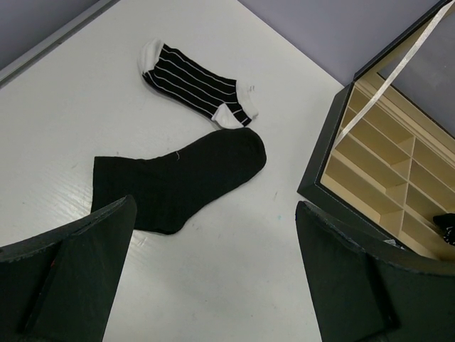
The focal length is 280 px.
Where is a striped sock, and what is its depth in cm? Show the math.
Pixel: (218, 97)
Edges: (140, 54), (254, 117)
Size in pixels = √((254 − 140)² + (117 − 54)²) = 130 px
Physical size ≈ 19.4 cm
Distance from the camera = focal length × physical size / size in pixels = 280 × 19.4 / 130 = 41.8 cm
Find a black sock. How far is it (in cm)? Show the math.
Pixel: (171, 187)
Edges: (92, 204), (261, 168)
Size in pixels = √((261 − 92)² + (204 − 168)²) = 173 px
Physical size ≈ 23.4 cm
Distance from the camera = focal length × physical size / size in pixels = 280 × 23.4 / 173 = 37.9 cm
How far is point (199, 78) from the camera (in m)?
0.43
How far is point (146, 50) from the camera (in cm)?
40.3
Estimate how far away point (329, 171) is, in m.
0.47
